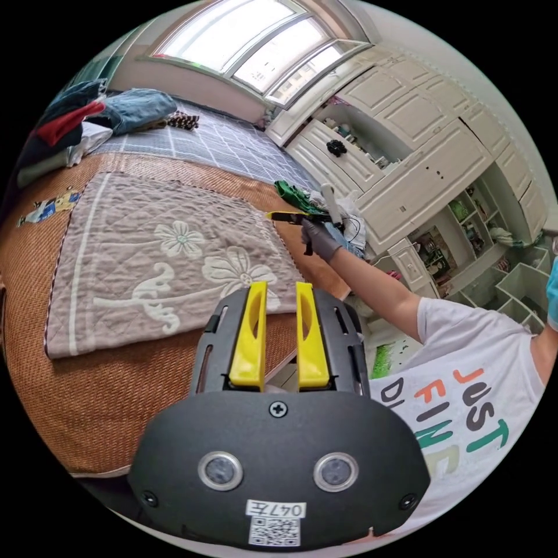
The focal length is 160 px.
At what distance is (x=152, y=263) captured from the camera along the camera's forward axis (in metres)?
0.302

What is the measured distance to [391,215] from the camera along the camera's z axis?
64.81 inches

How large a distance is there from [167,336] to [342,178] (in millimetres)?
2431

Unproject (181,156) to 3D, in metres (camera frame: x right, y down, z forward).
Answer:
(-0.508, -0.645, 0.589)

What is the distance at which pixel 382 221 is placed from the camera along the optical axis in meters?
1.727

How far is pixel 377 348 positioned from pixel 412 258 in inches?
60.41

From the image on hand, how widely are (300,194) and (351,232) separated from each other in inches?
28.84

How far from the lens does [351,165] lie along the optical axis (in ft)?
5.683

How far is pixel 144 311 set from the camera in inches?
9.65

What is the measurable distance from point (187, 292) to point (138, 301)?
11.0cm

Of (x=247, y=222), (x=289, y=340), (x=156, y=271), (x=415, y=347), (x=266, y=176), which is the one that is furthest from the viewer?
(x=415, y=347)

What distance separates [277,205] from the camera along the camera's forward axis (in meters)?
0.969

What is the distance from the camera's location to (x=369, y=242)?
1.869 m

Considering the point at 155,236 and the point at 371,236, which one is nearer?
the point at 155,236

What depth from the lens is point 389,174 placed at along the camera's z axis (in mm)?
1503

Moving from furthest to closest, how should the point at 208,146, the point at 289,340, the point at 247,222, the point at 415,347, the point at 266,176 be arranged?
the point at 415,347
the point at 266,176
the point at 208,146
the point at 247,222
the point at 289,340

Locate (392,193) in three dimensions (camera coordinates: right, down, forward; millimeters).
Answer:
(1376, -1104, 1564)

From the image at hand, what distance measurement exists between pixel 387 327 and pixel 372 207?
78.41 inches

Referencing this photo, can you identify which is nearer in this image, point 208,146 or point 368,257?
point 208,146

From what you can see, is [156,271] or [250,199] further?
[250,199]

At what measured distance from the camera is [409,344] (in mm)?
1706

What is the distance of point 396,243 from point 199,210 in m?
2.088

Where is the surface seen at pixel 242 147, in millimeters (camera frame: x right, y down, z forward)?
(-384, -1353, 1269)
